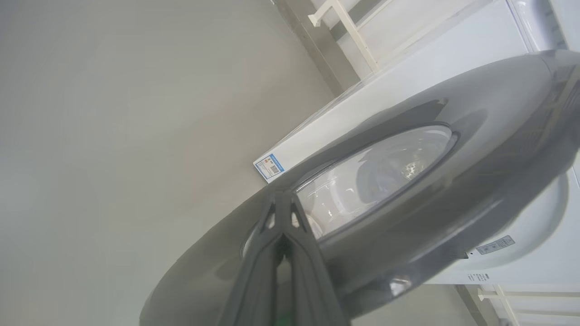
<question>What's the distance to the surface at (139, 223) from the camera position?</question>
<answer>0.539 metres</answer>
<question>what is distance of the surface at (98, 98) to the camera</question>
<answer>0.569 metres</answer>
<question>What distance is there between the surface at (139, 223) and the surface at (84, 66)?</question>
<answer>0.463 metres</answer>
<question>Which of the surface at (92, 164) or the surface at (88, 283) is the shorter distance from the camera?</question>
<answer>the surface at (88, 283)</answer>
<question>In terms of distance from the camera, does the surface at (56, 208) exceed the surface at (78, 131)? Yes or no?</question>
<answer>no</answer>
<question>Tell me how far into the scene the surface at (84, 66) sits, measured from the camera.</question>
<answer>0.569 metres</answer>
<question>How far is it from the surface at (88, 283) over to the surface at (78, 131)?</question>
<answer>0.355 metres</answer>
